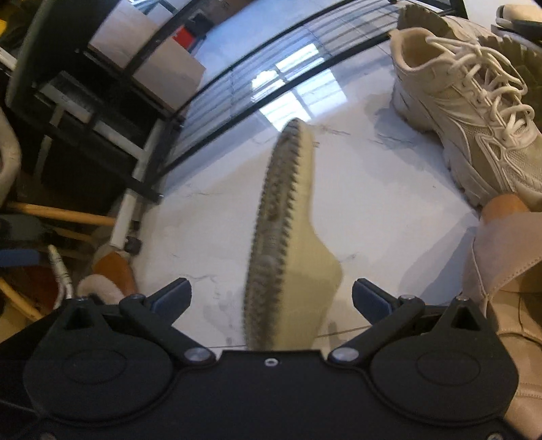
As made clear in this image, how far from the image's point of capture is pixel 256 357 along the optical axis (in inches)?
2.19

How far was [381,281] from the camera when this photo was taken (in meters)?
0.220

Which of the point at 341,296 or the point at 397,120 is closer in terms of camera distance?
the point at 341,296

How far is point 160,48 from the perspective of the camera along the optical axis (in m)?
0.761

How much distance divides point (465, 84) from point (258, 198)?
30.6 cm

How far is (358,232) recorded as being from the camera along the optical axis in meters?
0.257

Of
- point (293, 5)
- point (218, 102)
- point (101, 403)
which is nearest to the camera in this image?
point (101, 403)

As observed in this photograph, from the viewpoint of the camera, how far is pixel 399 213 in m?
0.236

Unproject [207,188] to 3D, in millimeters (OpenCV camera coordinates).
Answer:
(-124, -66, 475)

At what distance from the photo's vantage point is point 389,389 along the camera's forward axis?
41 millimetres

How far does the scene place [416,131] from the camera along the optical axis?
259 mm

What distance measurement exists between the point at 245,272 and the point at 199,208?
7.52 inches

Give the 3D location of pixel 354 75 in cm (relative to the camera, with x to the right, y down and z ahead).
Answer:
(14.3, -25.3, 36.9)

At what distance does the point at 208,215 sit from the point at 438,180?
0.357 meters

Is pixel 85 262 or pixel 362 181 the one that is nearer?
pixel 362 181

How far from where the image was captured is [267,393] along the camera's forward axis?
44mm

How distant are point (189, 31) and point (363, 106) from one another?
8.904ft

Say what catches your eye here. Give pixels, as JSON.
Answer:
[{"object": "pink shoe", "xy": [501, 257]}]
